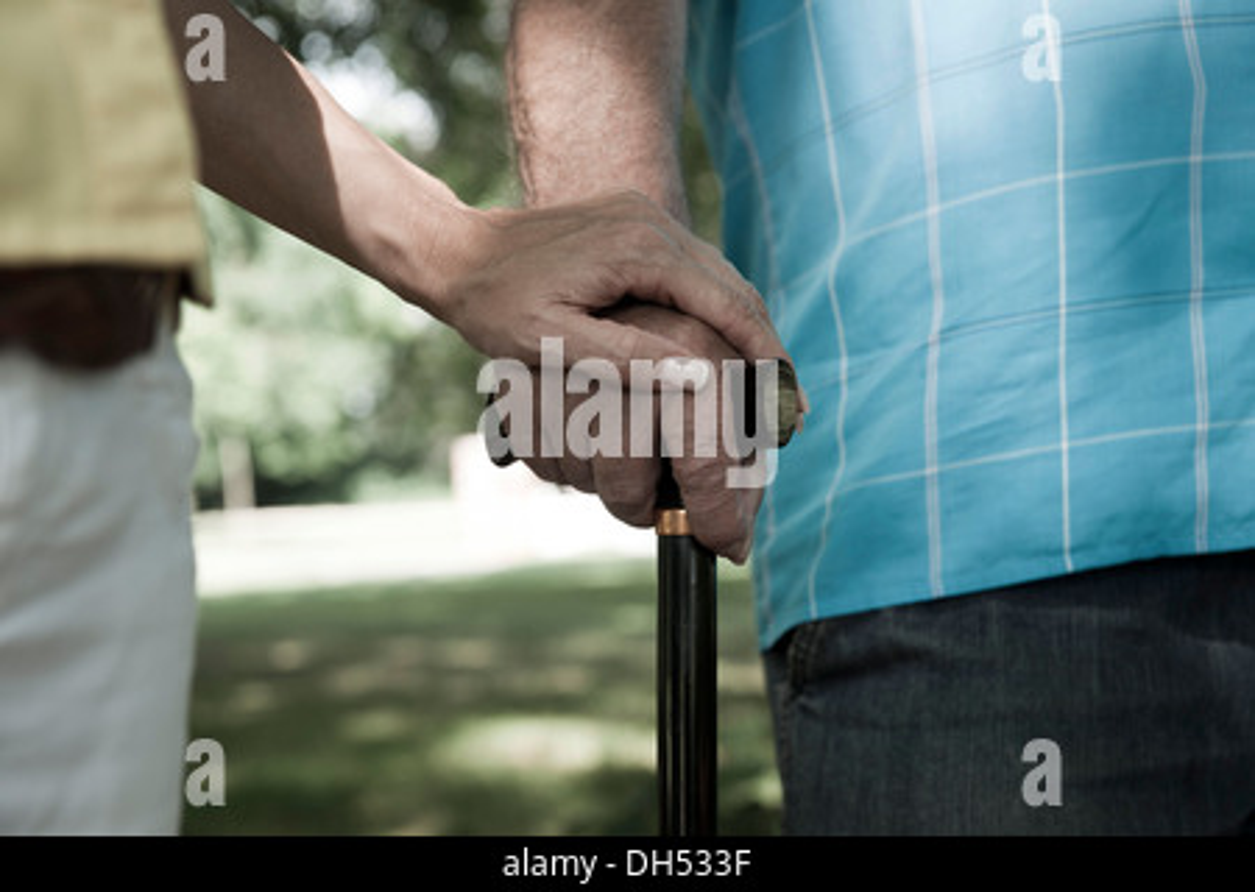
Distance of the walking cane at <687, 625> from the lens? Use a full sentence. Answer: The walking cane at <687, 625> sits 108.4 cm from the camera.
